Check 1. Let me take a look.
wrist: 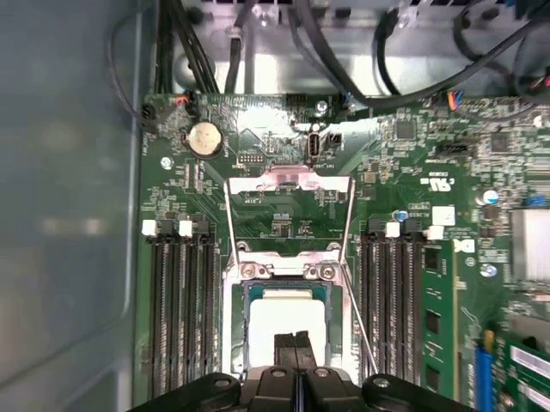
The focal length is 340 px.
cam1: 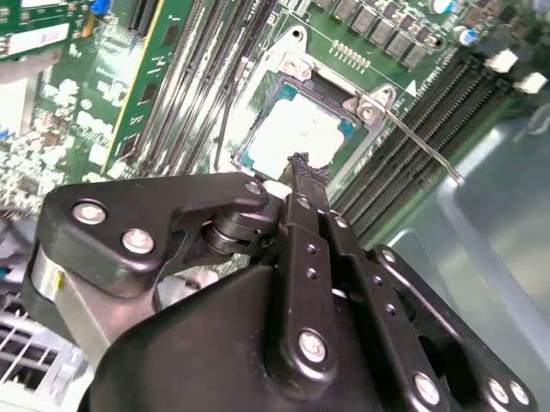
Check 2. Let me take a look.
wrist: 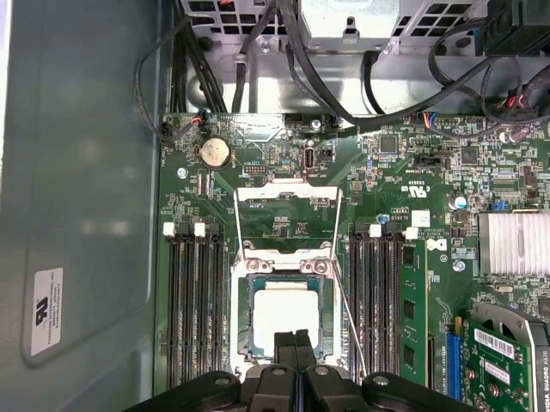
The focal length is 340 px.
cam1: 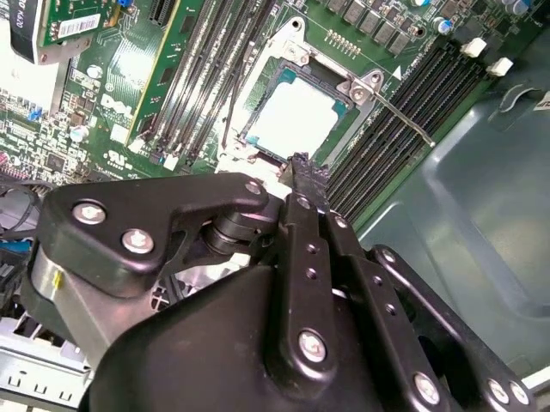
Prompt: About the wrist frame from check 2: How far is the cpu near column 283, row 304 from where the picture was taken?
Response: 22.7 centimeters.

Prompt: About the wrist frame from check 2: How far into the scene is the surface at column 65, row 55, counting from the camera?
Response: 13.7 centimeters.

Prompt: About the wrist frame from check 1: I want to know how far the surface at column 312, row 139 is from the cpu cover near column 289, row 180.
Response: 2.7 centimeters.

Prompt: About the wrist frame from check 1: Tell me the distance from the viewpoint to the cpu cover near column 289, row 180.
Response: 20.3 centimeters.

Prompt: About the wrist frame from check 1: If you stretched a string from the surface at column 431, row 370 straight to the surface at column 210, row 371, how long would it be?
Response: 12.4 centimeters.

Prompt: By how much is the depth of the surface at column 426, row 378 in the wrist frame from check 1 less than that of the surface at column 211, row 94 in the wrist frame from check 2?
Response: 6.8 centimeters.

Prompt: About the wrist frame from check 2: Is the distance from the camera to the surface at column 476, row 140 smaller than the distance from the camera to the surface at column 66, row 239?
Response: No.

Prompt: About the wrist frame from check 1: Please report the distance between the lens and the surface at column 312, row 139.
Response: 19.7 centimeters.

